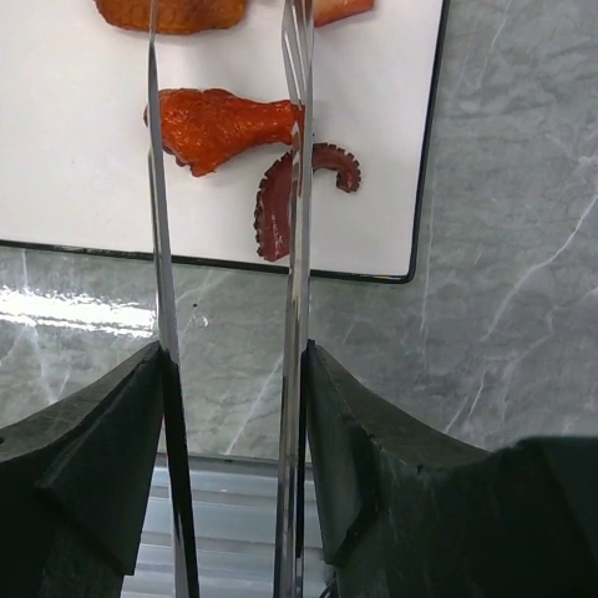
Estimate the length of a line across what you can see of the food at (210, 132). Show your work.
Physical size ≈ 5.5 cm
Edges: (162, 132), (290, 132)
Size in pixels = 290 - 162 = 128 px
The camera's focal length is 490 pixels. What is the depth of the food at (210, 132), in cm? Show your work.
Distance = focal length × physical size / size in pixels = 490 × 5.5 / 128 = 21.1 cm
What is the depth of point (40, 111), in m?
0.222
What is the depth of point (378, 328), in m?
0.255
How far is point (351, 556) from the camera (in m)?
0.079
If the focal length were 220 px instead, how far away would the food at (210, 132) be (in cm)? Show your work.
Distance = focal length × physical size / size in pixels = 220 × 5.5 / 128 = 9.5 cm
